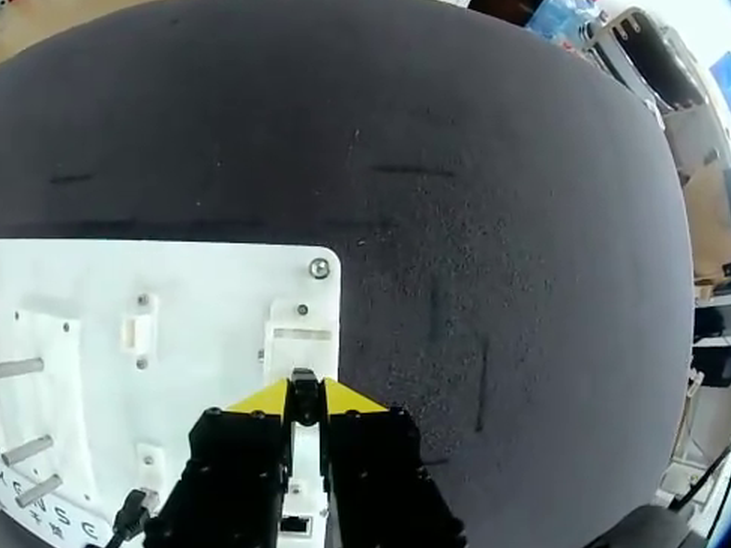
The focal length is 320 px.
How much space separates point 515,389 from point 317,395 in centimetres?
12.7

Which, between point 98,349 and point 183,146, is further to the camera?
point 183,146

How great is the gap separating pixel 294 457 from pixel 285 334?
66 mm

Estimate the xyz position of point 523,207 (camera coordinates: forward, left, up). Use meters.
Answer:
(0.178, -0.099, 0.040)

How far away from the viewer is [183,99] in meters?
0.147

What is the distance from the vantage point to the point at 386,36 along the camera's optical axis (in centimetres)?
17.6

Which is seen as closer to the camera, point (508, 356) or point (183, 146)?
point (183, 146)

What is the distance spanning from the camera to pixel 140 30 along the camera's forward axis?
144 mm

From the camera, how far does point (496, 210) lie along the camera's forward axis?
17.3cm

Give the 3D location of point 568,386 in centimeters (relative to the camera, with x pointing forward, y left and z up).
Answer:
(17.3, -14.0, -7.5)

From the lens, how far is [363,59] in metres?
0.170

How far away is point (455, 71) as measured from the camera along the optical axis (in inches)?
7.17

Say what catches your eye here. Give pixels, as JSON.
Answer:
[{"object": "USB connector", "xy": [303, 379]}]

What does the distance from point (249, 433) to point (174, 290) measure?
0.091 m

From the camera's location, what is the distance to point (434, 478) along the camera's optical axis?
0.151m

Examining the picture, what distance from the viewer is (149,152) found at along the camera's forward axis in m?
0.140

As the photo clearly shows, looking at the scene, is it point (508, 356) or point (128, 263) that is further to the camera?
point (508, 356)

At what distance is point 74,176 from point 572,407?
364 millimetres
